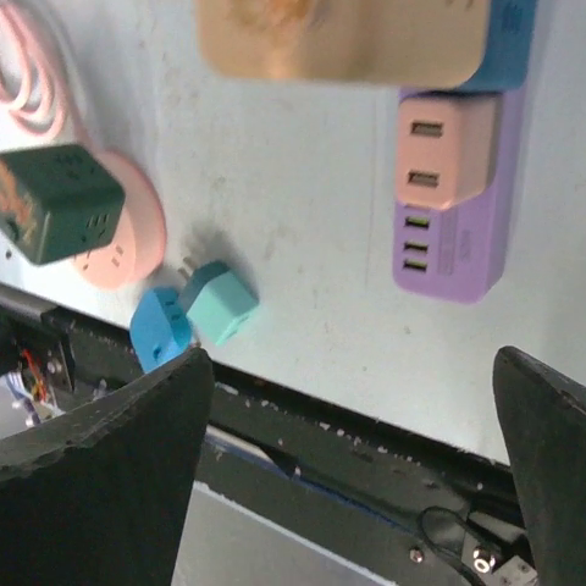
**To push the long purple plastic power strip off the farther of the photo's left and right edges, which side of it do I poke, right or left?
[A] right
[B] left**
[A]

**If the long purple plastic power strip is the target, which direction of camera turn would correct the aim, right or left?
[A] left
[B] right**
[B]

**If you swept your eyes down from the top edge of the picture, which of the beige cube adapter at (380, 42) or the long purple plastic power strip would you come to first?
[A] the beige cube adapter
[B] the long purple plastic power strip**
[A]

